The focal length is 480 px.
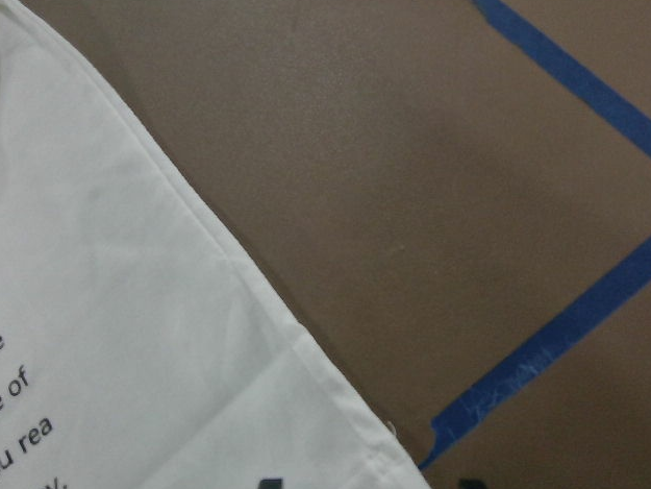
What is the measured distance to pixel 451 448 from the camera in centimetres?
15.5

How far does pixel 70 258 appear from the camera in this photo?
208mm

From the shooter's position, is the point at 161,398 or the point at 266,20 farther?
the point at 266,20

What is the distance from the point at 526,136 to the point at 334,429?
0.122m

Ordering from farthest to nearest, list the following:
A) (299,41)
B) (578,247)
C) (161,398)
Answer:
1. (299,41)
2. (161,398)
3. (578,247)

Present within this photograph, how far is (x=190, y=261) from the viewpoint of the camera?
0.192 metres

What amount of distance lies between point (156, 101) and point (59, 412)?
0.137 meters

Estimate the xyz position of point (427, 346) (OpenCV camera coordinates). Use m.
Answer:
(0.035, 0.035, 0.164)

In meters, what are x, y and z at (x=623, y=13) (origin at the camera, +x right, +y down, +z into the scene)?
(0.107, -0.083, 0.171)

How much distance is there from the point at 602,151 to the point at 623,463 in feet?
0.326

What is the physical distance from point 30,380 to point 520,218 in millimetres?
202

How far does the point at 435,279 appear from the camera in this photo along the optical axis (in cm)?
16.8

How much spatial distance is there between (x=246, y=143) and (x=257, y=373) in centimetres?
9.3

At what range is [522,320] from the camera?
158mm

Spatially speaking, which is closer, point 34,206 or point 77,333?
point 77,333

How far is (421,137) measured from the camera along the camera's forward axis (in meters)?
0.181

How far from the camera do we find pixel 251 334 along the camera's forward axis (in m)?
0.178

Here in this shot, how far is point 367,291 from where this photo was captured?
6.84 inches

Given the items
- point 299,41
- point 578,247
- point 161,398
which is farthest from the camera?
point 299,41

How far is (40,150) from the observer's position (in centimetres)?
22.7

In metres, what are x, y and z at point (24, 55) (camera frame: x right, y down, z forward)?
(-0.152, -0.096, 0.243)

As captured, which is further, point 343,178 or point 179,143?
point 179,143

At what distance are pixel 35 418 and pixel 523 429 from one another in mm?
184
